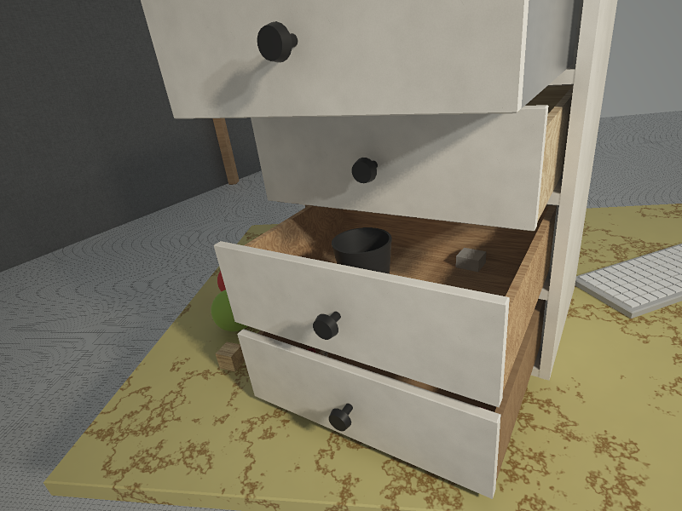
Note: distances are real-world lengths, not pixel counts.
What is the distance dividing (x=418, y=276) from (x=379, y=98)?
0.34 metres

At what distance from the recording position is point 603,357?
64.2 cm

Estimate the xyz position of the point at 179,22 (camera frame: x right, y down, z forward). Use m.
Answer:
(-0.146, -0.211, 0.391)

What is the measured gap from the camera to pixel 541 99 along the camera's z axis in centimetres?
60.2

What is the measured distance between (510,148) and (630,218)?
0.83 metres

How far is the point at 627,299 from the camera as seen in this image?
731 millimetres

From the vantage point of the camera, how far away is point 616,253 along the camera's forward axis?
0.90 meters

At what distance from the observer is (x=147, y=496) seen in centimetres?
54.2

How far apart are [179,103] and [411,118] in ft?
0.77

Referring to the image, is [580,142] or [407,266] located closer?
[580,142]

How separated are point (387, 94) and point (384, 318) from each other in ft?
0.69

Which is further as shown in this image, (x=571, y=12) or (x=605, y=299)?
(x=605, y=299)

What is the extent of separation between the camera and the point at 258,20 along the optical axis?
0.35 meters

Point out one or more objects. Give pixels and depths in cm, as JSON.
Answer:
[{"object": "block", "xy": [471, 259], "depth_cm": 61.0}, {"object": "cube", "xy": [230, 357], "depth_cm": 69.7}]

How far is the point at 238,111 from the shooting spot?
0.40m

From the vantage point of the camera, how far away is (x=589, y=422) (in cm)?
54.6

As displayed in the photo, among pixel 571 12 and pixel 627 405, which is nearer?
pixel 571 12

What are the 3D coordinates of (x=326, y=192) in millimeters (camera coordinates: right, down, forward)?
(-17, -78, 531)
